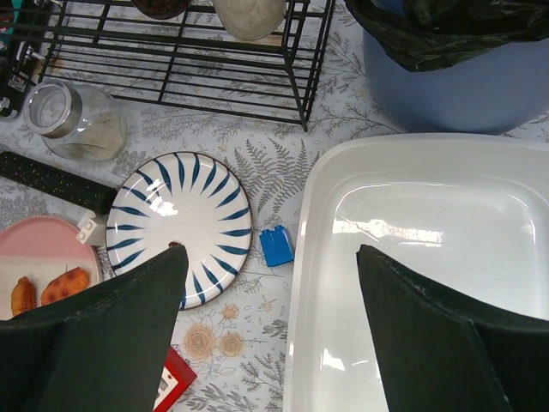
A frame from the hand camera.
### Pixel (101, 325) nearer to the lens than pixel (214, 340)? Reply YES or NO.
YES

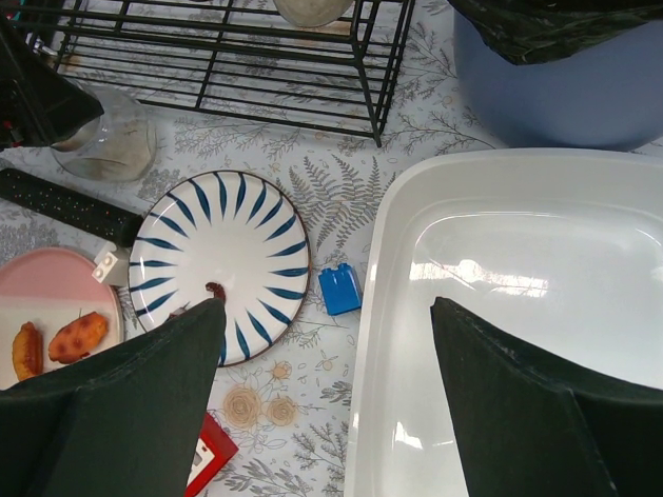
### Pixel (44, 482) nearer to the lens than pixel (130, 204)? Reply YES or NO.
YES

